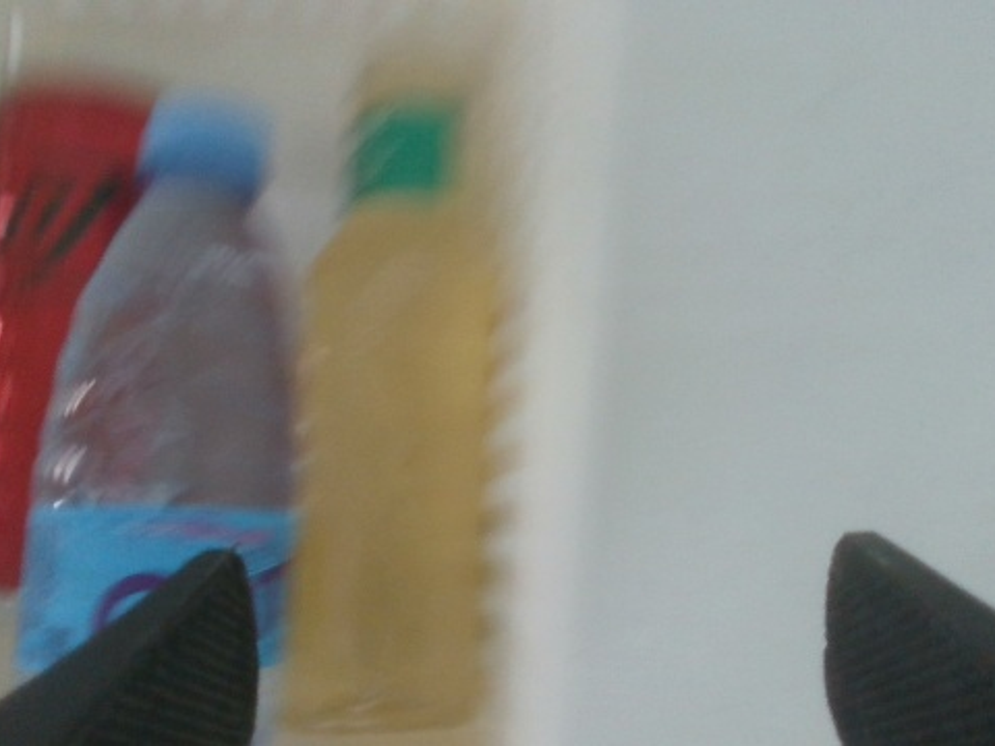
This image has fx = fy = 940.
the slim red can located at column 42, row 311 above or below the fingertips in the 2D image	above
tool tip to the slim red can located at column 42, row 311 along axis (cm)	17.5
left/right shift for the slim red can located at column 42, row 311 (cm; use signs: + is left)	+14.5
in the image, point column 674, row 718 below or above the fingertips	below
